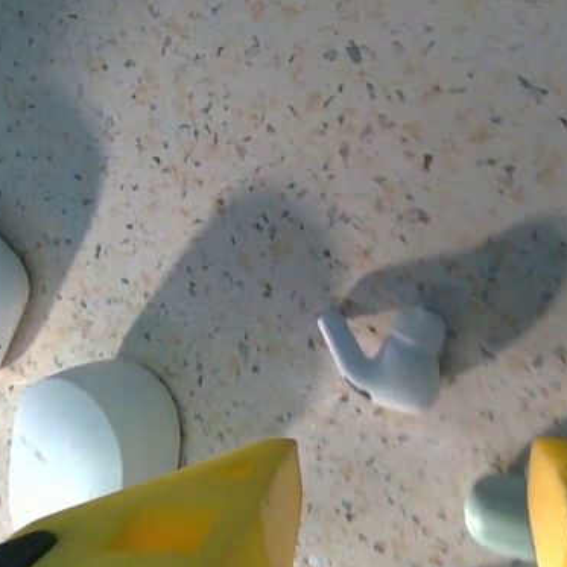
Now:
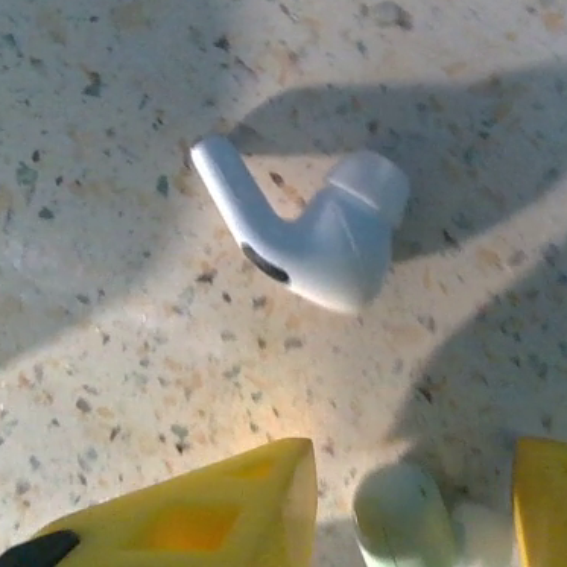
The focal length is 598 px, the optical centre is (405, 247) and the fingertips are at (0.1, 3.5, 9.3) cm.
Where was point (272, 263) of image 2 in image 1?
[360, 388]
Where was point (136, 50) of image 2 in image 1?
[284, 267]
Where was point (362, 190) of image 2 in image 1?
[405, 333]
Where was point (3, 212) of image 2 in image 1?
[235, 370]
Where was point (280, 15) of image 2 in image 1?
[354, 231]
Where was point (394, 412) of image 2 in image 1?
[480, 485]
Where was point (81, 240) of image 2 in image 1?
[274, 382]
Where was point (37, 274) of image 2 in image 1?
[255, 406]
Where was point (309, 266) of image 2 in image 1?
[381, 387]
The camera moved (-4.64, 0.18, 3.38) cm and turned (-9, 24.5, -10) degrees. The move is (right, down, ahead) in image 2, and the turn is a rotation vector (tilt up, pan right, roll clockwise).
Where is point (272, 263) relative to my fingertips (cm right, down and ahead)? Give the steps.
Match in image 1: (360, 388)
Lens distortion: small
With the camera's turn undone = (360, 388) rotated by (9, -24.5, 10) degrees = (62, 268)
Disparity in x = 62 - 272 = -210 px
Pixels from centre = 62 - 405 = -343 px
Depth = (focal length · move right - pixels from centre · move ahead) / disparity = (598 · (-4.64) - (-343) · 3.38) / (-210) = (-2774.72 - (-1159.34)) / (-210) = -1615.38 / (-210) = 7.7 cm
Right of the camera = (x - centre x) · depth / focal length = (272 - 405) · 7.7 / 598 = -1.7 cm
Down from the camera = (y - centre y) · depth / focal length = (263 - 247) · 7.7 / 598 = 0.2 cm
From the fingertips = (right, down, depth) - fingertips = (-1.7, 0.2, 7.7) - (0.1, 3.5, 9.3) = (-1.8, -3.3, -1.6) cm
Between the fingers? no
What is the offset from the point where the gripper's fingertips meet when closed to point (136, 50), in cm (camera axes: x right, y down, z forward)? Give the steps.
Match in image 1: (284, 267)
Lens distortion: small
With the camera's turn undone = (284, 267) rotated by (9, -24.5, 10) degrees = (-24, 113)
Disparity in x = -24 - 136 = -160 px
Pixels from centre = -24 - 405 = -429 px
Depth = (focal length · move right - pixels from centre · move ahead) / disparity = (598 · (-4.64) - (-429) · 3.38) / (-160) = (-2774.72 - (-1450.02)) / (-160) = -1324.7 / (-160) = 8.3 cm
Right of the camera = (x - centre x) · depth / focal length = (136 - 405) · 8.3 / 598 = -3.7 cm
Down from the camera = (y - centre y) · depth / focal length = (50 - 247) · 8.3 / 598 = -2.7 cm
From the fingertips = (right, down, depth) - fingertips = (-3.7, -2.7, 8.3) - (0.1, 3.5, 9.3) = (-3.8, -6.2, -1.0) cm
Between the fingers? no
